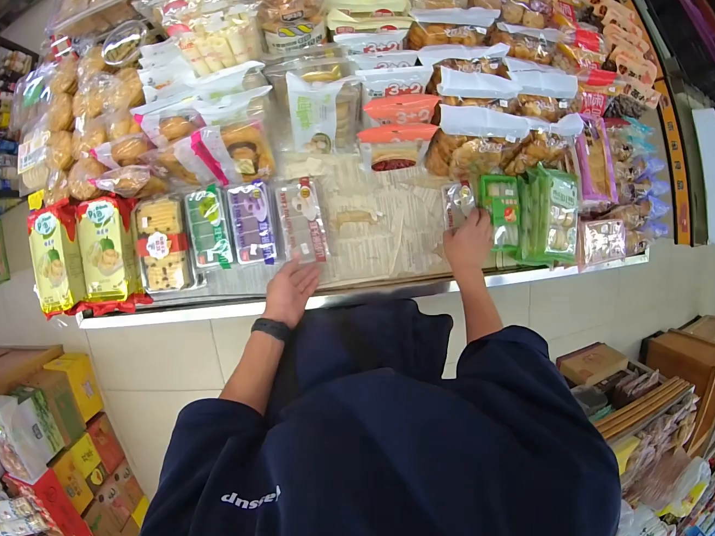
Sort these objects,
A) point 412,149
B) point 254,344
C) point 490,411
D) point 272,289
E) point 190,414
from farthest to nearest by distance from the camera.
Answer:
point 412,149, point 272,289, point 254,344, point 190,414, point 490,411

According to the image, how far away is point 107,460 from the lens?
1249 mm

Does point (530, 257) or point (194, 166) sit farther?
point (530, 257)

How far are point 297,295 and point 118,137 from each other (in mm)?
468

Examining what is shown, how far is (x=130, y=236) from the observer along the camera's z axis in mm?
575

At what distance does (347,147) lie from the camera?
65.2 cm

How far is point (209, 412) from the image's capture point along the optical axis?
14.83 inches

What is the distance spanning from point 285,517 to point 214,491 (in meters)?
0.088

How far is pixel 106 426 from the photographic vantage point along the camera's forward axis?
1.381 m

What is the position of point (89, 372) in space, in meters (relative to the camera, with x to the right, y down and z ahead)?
(-1.461, 0.580, 1.336)

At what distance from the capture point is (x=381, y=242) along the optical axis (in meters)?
0.710

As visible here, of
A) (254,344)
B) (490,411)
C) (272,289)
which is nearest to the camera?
(490,411)

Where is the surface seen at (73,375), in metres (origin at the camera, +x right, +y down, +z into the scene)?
(-1.443, 0.553, 1.193)

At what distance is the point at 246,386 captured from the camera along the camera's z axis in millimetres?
435

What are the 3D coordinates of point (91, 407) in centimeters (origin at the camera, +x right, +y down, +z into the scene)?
(-142.3, 76.9, 127.4)

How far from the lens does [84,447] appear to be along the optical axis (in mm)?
1113

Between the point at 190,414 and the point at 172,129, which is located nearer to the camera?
the point at 190,414

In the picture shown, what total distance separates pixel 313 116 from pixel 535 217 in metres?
0.482

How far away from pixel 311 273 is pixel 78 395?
5.197 feet

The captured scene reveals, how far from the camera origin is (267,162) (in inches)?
23.93

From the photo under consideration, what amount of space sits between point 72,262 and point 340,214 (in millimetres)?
571

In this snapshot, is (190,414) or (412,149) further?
(412,149)

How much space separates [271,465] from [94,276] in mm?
546
